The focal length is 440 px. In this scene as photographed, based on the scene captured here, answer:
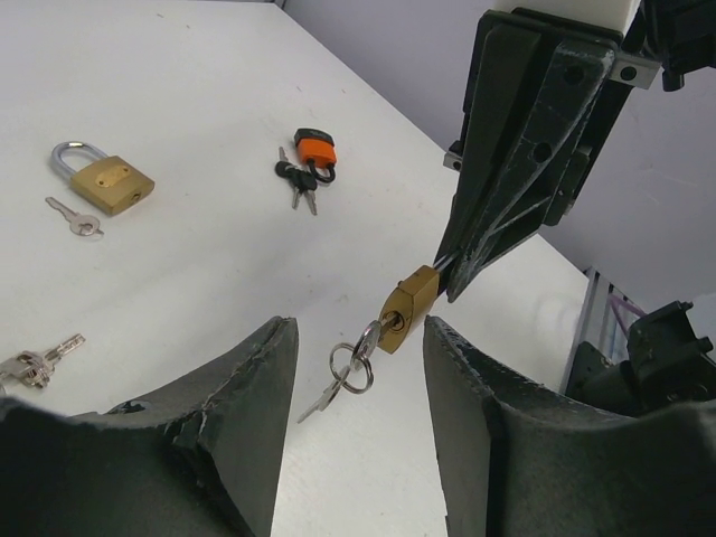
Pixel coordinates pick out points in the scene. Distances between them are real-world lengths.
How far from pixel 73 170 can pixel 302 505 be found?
0.30 metres

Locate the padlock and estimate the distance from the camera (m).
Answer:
(407, 304), 0.162 m

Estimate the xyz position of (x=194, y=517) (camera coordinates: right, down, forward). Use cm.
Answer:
(-2.5, 3.8, 6.7)

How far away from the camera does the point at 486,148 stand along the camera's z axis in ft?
0.67

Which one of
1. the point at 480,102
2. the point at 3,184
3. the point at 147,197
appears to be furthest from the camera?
the point at 147,197

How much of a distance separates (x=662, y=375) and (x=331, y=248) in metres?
0.33

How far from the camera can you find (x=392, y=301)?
0.16 metres

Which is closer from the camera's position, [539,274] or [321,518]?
[321,518]

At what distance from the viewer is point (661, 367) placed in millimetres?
385

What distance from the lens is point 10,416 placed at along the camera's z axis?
0.03 m

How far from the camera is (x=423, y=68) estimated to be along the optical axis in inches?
27.94

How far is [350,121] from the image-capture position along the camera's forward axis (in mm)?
623

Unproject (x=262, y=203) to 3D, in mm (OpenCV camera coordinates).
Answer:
(-96, -69, 436)

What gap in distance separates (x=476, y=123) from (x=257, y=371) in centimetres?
16.2

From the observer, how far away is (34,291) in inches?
11.14

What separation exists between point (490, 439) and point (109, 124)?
1.471 ft

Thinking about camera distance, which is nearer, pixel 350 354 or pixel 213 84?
pixel 350 354

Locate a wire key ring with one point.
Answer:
(355, 365)

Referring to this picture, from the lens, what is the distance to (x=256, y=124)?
1.673 ft
